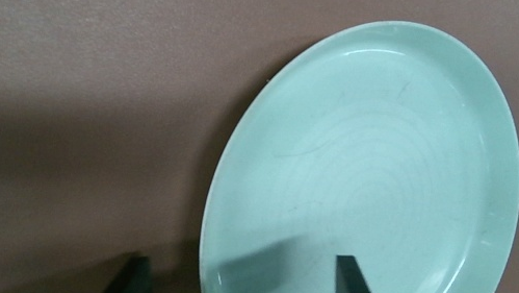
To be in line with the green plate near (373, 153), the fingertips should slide 6.2 cm right.
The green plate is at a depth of 19.5 cm.
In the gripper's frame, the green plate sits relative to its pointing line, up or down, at 4.3 cm up.
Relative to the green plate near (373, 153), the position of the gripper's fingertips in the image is lower.
